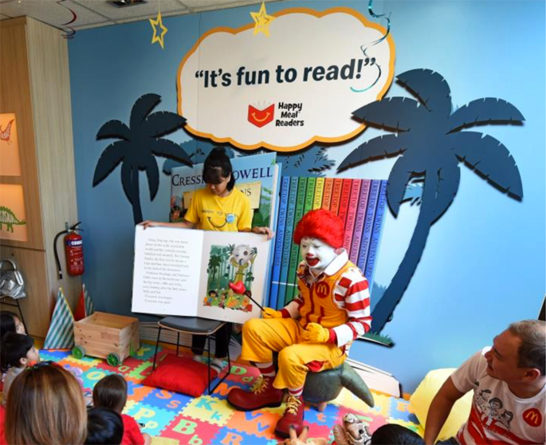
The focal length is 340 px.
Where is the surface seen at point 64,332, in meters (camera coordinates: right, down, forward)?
(-1.75, 0.92, 2.84)

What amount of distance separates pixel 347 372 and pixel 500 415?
893 mm

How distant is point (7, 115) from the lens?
2797 mm

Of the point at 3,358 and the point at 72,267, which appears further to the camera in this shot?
the point at 72,267

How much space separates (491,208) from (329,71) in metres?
1.33

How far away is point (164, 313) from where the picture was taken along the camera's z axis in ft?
8.05

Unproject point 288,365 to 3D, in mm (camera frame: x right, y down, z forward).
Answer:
(85, 808, 1907)

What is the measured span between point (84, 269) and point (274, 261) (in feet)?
6.11

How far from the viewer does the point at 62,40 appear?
2.86 metres

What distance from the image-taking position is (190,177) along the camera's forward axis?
2.65 meters

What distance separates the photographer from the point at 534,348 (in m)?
1.12

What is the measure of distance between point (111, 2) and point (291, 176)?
1774 millimetres

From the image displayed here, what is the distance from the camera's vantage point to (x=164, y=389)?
2.32m

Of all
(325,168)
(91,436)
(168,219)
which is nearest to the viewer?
(91,436)

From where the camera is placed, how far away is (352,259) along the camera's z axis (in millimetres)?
2334

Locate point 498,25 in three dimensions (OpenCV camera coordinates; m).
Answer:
(1.28, -1.12, 1.91)

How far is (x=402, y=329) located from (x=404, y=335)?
0.04 metres

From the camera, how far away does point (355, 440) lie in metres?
1.41

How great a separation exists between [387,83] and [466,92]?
46 cm

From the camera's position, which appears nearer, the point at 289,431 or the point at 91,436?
the point at 91,436

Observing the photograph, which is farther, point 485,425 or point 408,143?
point 408,143

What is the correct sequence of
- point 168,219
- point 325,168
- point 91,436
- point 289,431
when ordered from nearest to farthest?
point 91,436 → point 289,431 → point 325,168 → point 168,219

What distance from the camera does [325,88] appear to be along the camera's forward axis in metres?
2.26
